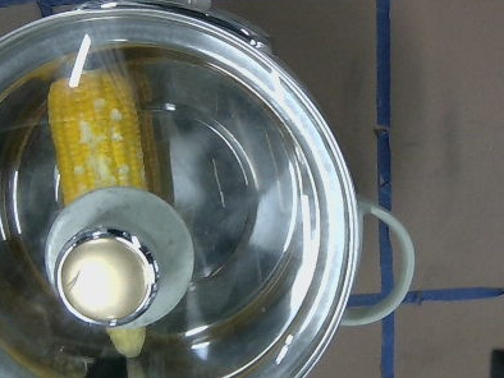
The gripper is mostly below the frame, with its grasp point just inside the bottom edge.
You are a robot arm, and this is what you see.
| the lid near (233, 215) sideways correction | 0.031 m to the left |
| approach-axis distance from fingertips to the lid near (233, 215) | 0.242 m |
